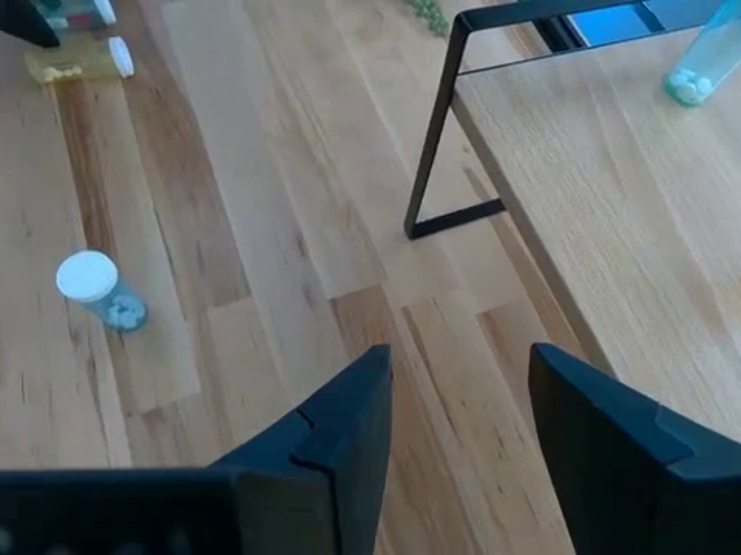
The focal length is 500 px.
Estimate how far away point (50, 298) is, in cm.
30.6
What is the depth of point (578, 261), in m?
0.205
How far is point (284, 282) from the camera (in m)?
0.337
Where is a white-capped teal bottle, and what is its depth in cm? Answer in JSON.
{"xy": [91, 284], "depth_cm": 25.3}
